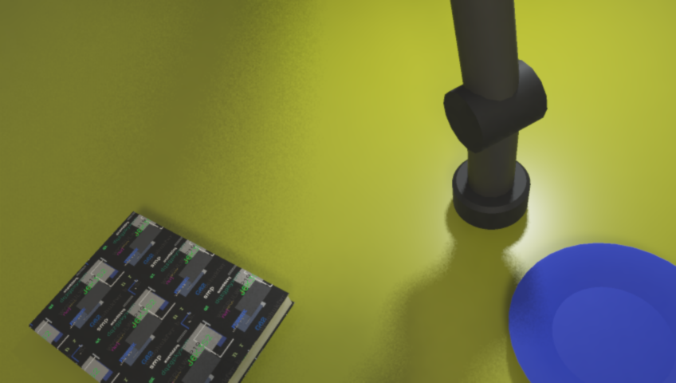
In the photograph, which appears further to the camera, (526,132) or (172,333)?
(526,132)

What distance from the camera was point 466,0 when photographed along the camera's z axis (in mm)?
343

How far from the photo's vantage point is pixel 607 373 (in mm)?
401

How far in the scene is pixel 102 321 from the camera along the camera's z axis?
0.500m

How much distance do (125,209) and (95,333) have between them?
161 millimetres

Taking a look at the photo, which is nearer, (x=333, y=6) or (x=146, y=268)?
(x=146, y=268)

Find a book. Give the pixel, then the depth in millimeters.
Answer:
(162, 311), 493 millimeters

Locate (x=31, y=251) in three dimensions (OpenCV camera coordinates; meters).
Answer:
(-0.346, 0.068, 0.599)

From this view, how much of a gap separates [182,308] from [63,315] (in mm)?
124

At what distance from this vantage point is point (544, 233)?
0.485m

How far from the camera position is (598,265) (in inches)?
17.50

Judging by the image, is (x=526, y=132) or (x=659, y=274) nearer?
(x=659, y=274)

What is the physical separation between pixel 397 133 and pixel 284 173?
0.438 ft

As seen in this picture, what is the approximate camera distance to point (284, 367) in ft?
1.504

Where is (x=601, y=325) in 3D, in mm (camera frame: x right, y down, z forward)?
(210, 106, 423)

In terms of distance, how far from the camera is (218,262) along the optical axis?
0.513 m

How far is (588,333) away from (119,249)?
44.7 cm

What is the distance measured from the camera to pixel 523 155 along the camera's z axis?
0.542 meters
